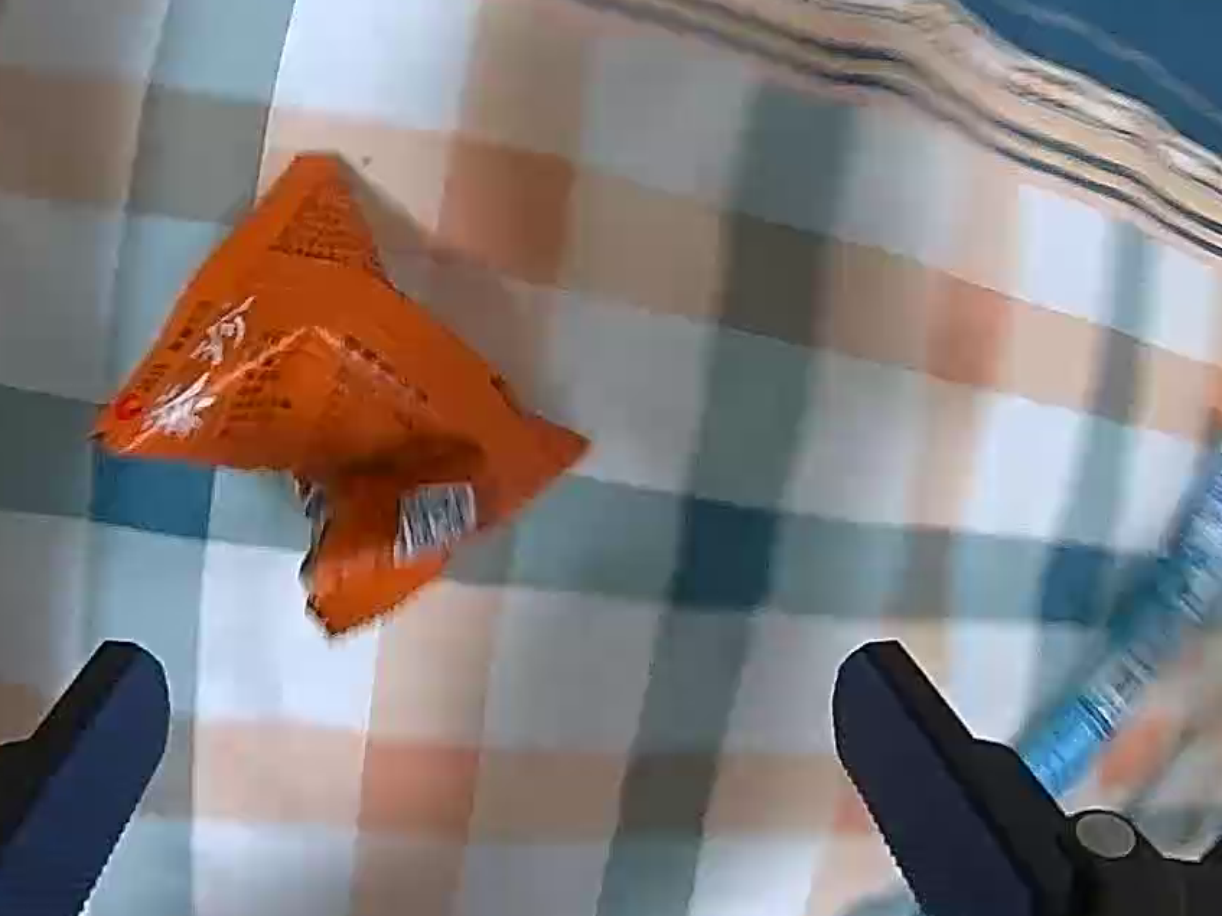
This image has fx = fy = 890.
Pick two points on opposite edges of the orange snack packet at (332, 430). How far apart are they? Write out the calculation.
Physical size ~ 7.5 cm
Opposite edges: (195, 274), (447, 562)
Apparent size = sqrt((447 - 195)**2 + (562 - 274)**2) = 383 px
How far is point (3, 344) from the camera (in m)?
0.17
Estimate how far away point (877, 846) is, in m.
0.23
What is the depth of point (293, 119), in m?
0.18
